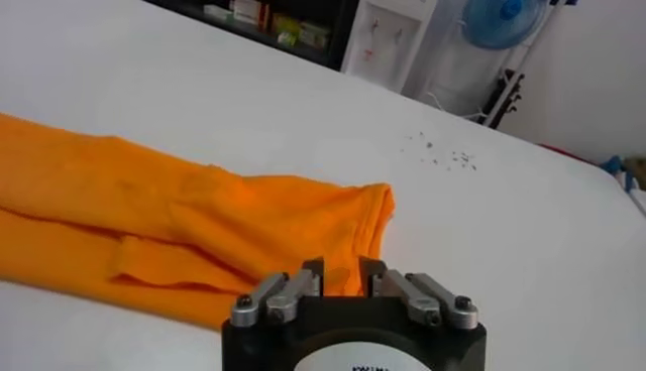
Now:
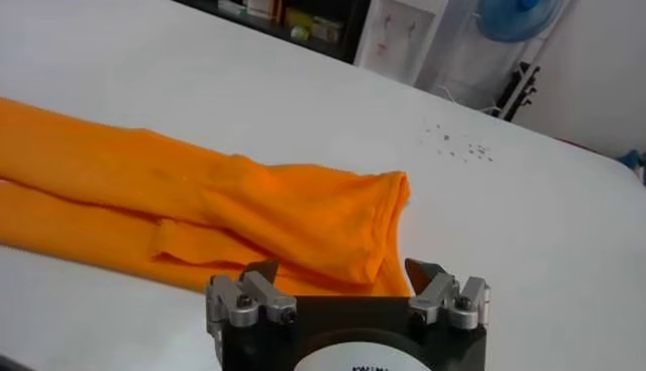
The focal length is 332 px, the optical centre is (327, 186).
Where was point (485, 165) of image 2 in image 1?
[469, 174]
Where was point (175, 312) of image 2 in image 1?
[132, 339]
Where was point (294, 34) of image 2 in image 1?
[281, 40]
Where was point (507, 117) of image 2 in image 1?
[493, 124]
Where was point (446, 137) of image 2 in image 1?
[429, 144]
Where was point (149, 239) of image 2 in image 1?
[109, 258]
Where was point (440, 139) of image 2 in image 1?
[423, 147]
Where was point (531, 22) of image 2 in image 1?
[515, 30]
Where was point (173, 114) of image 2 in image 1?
[144, 122]
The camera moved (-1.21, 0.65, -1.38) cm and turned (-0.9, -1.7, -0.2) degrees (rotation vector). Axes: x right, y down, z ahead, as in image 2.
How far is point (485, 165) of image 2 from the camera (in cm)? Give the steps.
Match in image 1: (469, 174)
Lens distortion: small
With the camera's turn undone = (469, 174) rotated by (0.9, 1.7, 0.2) degrees = (481, 169)
Shift in x = 481 - 485 = -4 px, too small to triangulate
Depth by eye ≈ 46.5 cm
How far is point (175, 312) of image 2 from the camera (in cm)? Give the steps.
Match in image 1: (132, 339)
Lens distortion: small
With the camera's turn undone = (132, 339) rotated by (0.9, 1.7, 0.2) degrees = (146, 330)
Shift in x = 146 - 175 = -29 px
Pixels from centre = 146 - 327 = -181 px
Depth = (focal length × move right - pixels from centre × move ahead) / shift = (332 × (-1.21) - (-181) × (-1.38)) / (-29) = (-401.72 - 249.78) / (-29) = -651.5 / (-29) = 22.5 cm
